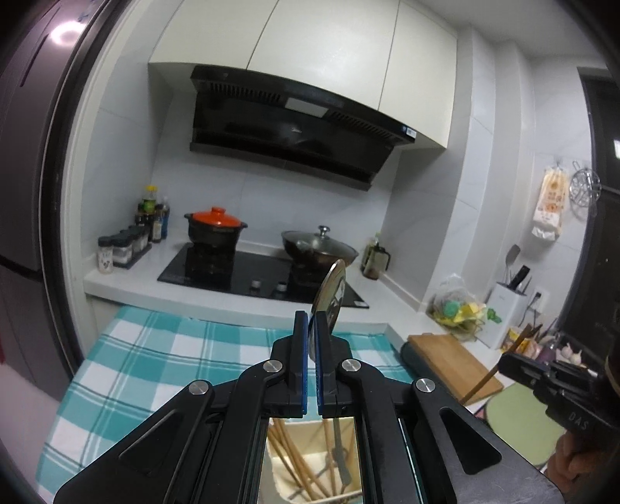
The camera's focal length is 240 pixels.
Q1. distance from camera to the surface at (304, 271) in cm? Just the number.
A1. 96.3

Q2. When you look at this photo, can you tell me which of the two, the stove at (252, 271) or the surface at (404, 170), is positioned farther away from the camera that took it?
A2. surface at (404, 170)

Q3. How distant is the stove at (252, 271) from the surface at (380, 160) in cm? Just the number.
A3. 75.5

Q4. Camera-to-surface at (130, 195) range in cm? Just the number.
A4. 74.4

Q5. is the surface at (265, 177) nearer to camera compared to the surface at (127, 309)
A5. No

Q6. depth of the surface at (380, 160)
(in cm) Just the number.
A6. 101.3

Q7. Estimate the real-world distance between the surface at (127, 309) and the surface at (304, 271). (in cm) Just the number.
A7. 67.0

